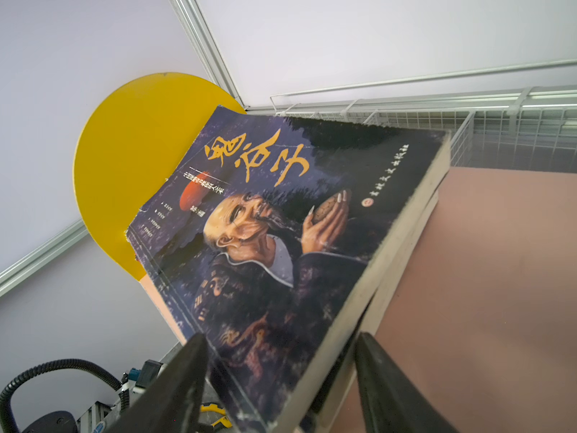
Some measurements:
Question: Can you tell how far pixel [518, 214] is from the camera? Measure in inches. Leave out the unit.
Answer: 5.6

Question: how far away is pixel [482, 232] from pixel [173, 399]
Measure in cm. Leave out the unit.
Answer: 16.4

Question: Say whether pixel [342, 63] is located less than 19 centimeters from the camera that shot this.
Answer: no

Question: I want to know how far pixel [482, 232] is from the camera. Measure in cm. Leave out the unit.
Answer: 14.2

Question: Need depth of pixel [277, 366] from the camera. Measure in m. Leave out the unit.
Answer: 0.083

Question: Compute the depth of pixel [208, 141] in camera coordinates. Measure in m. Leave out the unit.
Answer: 0.220

